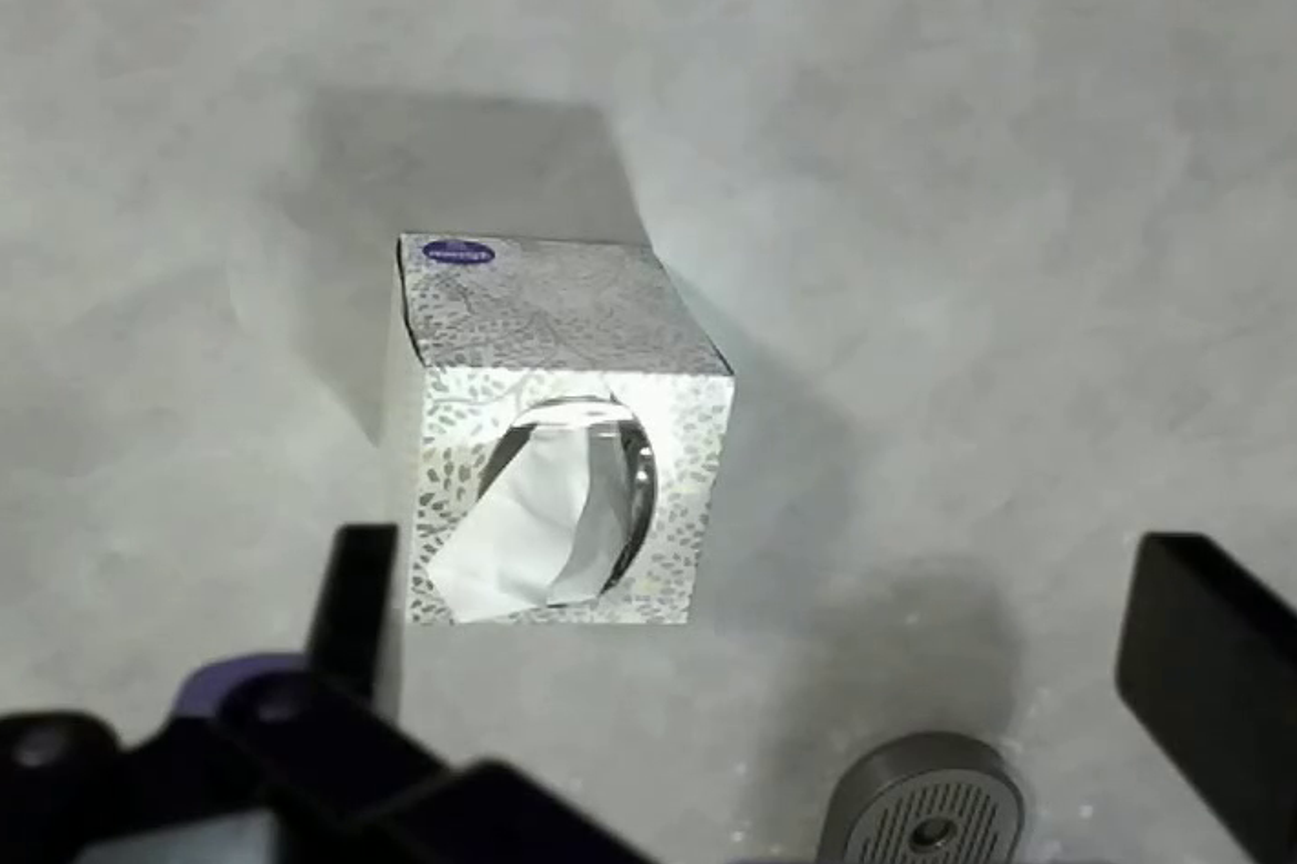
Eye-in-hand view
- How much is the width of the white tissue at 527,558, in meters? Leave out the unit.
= 0.080
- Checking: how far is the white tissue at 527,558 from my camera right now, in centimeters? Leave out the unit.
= 46.6
